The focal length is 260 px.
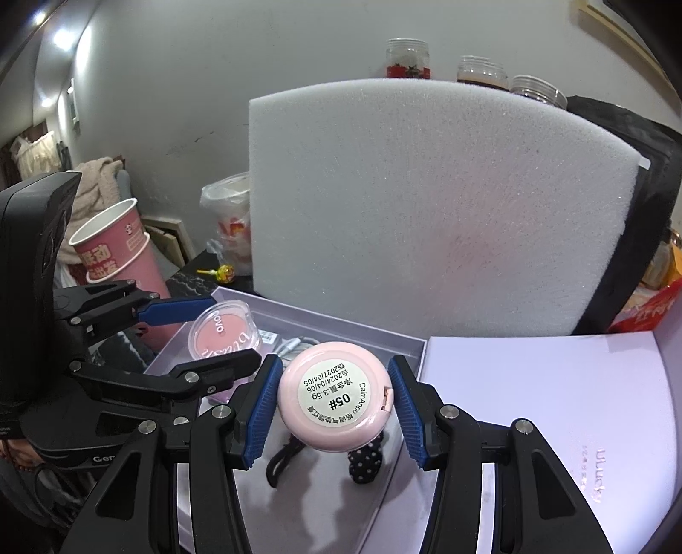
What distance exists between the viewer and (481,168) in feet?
0.43

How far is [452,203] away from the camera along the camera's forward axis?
153 mm

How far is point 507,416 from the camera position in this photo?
12.2 centimetres

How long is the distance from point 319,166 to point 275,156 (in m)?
0.06

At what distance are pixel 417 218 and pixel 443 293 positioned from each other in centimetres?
6.0

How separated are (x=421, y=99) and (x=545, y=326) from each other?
0.18 meters

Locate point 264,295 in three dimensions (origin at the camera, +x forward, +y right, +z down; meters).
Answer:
(0.330, -0.092, 0.005)

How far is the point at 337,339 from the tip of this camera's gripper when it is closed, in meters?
0.11

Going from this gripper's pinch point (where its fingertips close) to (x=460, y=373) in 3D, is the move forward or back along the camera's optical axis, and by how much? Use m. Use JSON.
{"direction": "forward", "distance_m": 0.032}

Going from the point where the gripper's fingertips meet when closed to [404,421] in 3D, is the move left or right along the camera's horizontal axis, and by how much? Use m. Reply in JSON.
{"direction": "right", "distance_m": 0.024}

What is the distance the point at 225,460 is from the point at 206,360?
0.07m

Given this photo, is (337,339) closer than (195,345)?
No

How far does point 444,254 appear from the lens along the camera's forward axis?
0.17 meters

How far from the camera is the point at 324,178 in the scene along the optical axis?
0.20 m

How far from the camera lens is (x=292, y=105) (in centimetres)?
18.6

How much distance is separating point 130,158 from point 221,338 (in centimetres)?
111.7

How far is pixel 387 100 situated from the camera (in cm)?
14.0

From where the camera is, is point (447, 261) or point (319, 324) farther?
point (319, 324)

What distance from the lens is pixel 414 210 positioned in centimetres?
17.2

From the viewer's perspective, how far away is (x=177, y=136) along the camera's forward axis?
54.7 cm

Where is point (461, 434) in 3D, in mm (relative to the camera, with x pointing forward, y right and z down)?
(63, 37, 43)

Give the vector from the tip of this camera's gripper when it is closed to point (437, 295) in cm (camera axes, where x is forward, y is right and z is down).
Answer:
(6.3, 7.7, -3.3)

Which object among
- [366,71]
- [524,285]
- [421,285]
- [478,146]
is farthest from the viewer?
[366,71]

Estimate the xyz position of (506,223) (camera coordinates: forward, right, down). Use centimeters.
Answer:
(13.8, 10.8, -4.3)

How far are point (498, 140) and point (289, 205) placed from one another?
19.0 cm

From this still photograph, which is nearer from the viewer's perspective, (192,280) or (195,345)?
(195,345)

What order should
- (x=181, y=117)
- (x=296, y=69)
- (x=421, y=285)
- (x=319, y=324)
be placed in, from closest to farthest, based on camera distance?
(x=421, y=285) → (x=319, y=324) → (x=296, y=69) → (x=181, y=117)
